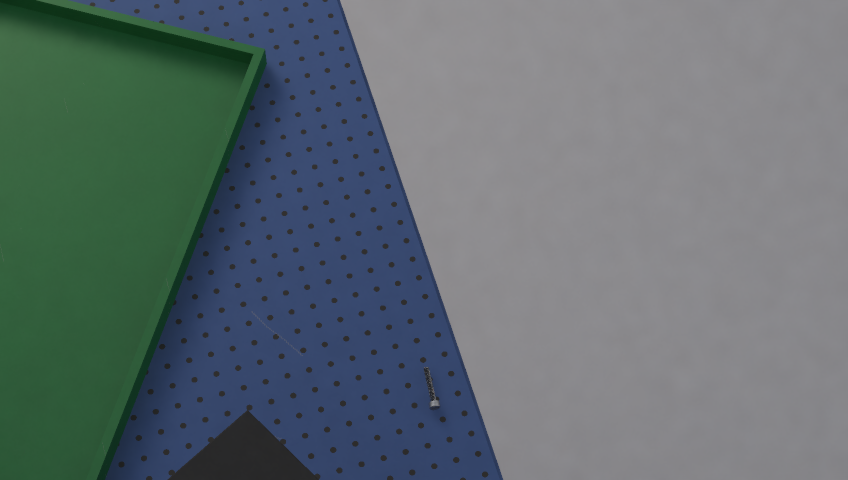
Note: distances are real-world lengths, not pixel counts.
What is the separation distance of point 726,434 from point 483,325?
0.244 meters

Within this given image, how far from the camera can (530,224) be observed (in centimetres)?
196.3

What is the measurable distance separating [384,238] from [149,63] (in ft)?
0.553

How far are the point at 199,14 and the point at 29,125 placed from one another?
0.115m

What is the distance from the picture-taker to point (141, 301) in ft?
3.487

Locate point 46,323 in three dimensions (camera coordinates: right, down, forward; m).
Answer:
(-0.194, 0.043, 1.057)

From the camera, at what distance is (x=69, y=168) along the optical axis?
3.609 ft

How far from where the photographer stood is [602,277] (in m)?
1.936

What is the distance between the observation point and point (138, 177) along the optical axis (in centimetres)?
109.8

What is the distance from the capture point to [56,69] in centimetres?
113.0

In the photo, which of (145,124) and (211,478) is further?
(145,124)

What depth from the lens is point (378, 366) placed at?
1.049 metres

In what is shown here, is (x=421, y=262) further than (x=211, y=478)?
Yes

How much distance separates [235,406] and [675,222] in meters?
0.989

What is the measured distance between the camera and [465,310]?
6.299 feet

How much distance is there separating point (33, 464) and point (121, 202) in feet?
0.499

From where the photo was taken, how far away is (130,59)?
3.716ft

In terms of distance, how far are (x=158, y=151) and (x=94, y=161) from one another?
3.4 centimetres

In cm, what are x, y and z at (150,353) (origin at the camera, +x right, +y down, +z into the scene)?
(-13.9, 5.8, 104.5)

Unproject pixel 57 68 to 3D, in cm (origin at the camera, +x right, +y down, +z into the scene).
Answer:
(-20.1, -9.4, 113.0)

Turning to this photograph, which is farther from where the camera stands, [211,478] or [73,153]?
[73,153]
